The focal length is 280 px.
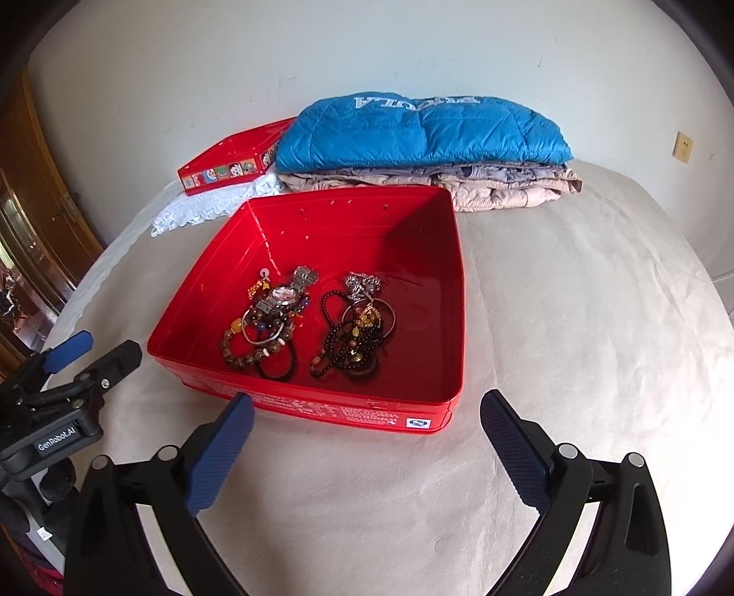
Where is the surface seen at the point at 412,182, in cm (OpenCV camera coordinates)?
(6.4, -18.5, 36.6)

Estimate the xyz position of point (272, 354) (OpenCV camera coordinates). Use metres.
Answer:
(-0.086, 0.038, 0.245)

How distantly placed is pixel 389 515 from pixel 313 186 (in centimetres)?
43.4

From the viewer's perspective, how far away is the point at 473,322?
0.793 feet

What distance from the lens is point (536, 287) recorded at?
256 millimetres

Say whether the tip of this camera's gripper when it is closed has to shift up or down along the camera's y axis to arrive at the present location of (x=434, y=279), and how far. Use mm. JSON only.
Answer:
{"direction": "up", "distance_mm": 70}

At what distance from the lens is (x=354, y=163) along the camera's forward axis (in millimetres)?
371

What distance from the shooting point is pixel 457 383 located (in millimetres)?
149

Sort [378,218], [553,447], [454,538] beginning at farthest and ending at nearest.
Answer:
[378,218], [454,538], [553,447]

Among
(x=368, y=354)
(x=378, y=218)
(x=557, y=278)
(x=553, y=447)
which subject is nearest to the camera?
(x=553, y=447)

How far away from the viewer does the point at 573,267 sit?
0.27 metres

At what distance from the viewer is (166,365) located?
0.621ft

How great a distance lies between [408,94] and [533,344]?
1.938 ft

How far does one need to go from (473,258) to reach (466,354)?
0.399 feet

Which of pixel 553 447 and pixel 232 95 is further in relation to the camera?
pixel 232 95

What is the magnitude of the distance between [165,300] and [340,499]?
0.34 m

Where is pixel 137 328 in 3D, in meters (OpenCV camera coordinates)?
(-0.318, 0.023, 0.296)

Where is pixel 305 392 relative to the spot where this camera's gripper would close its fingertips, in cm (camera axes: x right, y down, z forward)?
(-3.6, 0.9, 2.4)

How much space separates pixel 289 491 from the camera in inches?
6.74

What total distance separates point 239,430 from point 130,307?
1.343ft

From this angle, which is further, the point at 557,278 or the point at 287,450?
the point at 557,278

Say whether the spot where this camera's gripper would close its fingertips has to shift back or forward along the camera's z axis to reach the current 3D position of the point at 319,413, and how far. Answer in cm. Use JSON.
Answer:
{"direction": "forward", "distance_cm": 5.6}

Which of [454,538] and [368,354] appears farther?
[368,354]

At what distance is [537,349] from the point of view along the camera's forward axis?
8.44 inches

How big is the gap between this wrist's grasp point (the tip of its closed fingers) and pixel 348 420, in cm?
6.8

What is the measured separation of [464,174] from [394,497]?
386mm

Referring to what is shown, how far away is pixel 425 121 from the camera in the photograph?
33.8cm
